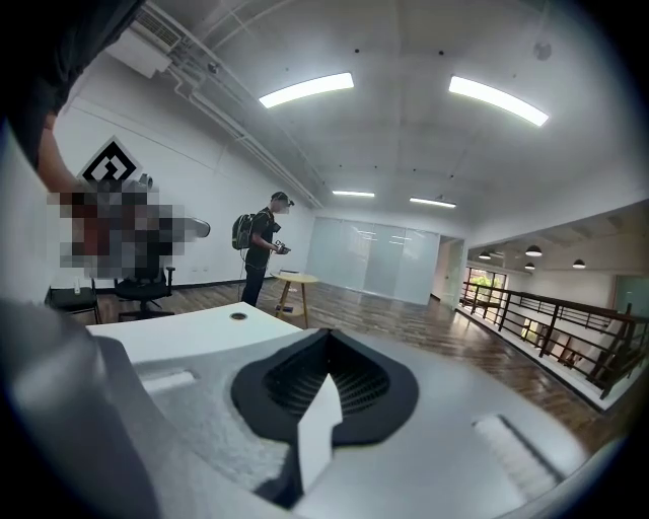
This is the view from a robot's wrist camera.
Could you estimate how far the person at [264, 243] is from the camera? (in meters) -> 1.440 meters
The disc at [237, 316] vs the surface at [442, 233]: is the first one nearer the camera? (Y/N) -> Y
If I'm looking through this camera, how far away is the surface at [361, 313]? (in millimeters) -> 2689 millimeters
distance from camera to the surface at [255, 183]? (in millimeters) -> 2831 millimeters
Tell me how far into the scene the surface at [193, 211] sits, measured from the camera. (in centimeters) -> 183.7 centimeters
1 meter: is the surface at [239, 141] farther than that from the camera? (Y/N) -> Y
